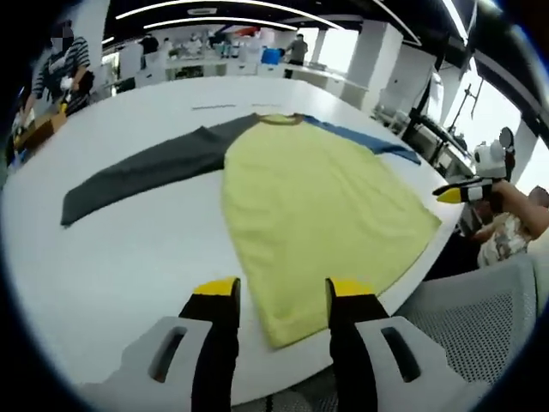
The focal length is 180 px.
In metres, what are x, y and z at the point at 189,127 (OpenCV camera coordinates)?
(-0.203, -0.165, 0.334)

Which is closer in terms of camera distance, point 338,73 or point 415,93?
point 415,93

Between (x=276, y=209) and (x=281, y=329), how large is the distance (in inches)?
5.49

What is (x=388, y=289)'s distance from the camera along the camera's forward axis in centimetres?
17.0

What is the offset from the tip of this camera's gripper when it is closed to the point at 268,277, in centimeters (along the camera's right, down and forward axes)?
(-1.1, 2.2, 4.3)

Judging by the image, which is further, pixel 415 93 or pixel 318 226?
pixel 415 93

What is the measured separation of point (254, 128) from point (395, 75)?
4.839m

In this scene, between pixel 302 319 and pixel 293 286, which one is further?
pixel 293 286

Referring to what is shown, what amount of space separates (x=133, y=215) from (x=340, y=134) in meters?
0.478

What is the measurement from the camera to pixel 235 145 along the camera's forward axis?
1.010 feet

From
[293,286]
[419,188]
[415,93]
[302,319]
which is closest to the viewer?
[302,319]

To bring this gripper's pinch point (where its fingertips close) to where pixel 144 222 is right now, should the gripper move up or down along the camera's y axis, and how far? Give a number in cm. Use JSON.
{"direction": "up", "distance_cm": 2.6}

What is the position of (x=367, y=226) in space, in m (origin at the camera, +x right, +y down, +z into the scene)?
(0.120, 0.032, 0.236)

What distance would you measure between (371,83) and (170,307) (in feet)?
14.203

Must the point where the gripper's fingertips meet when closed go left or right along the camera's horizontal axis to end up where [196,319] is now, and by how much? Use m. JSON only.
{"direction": "left", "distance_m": 0.035}

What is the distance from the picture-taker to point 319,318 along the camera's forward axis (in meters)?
0.144

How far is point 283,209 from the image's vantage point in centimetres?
23.0

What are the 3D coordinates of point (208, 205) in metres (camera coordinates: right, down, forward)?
(-0.092, 0.003, 0.215)

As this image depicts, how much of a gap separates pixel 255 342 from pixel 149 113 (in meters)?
0.579

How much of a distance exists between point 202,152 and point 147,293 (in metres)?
0.229

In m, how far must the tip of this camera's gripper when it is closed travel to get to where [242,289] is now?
0.057

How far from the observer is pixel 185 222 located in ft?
0.636

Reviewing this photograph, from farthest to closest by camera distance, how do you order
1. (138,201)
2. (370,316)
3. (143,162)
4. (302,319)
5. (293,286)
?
1. (143,162)
2. (138,201)
3. (293,286)
4. (302,319)
5. (370,316)

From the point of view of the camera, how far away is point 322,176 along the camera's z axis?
0.957ft

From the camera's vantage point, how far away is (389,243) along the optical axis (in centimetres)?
22.0

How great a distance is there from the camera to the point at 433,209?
12.07 inches

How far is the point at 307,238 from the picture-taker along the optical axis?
0.206 meters
